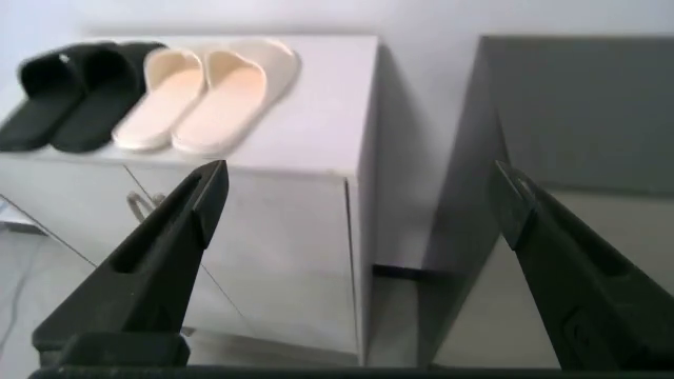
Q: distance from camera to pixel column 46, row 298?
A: 104.1 cm.
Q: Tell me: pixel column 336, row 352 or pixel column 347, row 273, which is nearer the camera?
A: Pixel column 347, row 273.
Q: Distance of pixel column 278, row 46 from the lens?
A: 47.9 cm.
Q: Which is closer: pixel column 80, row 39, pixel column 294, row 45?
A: Pixel column 294, row 45.
